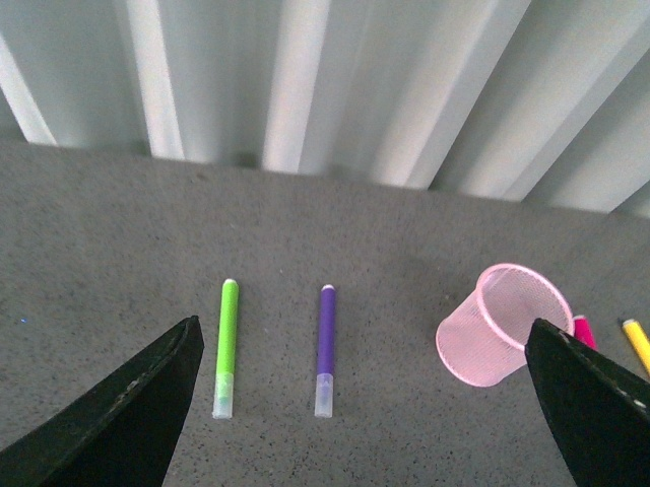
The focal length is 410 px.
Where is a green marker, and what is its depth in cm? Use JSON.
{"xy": [221, 411], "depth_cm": 33.5}
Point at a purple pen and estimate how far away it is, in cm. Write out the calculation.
Pixel: (328, 293)
Endpoints: (323, 416), (327, 285)
Span in pixels = √((327 − 323)² + (416 − 285)²) = 131 px
True span ≈ 13.1 cm
Distance = focal length × true span ÷ span in pixels = 410 × 13.1 ÷ 131 = 41.0 cm
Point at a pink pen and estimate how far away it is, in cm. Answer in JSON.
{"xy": [583, 330], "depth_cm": 47.4}
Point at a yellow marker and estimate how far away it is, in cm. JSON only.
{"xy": [635, 334], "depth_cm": 49.1}
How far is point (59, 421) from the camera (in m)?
0.064
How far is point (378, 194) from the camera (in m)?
0.561
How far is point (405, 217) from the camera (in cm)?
54.2
